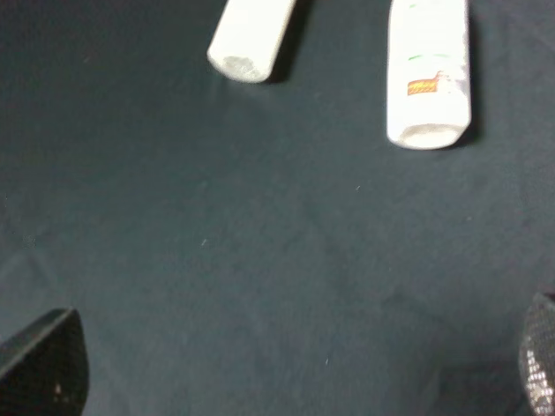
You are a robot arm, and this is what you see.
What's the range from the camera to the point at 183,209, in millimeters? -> 401 mm
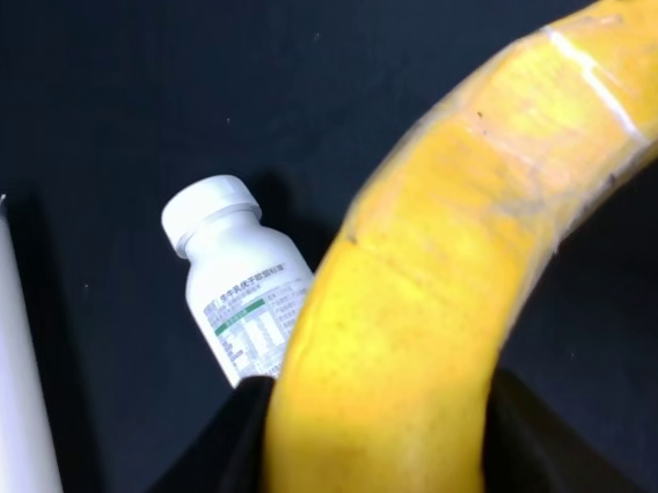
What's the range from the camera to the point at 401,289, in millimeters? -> 87 mm
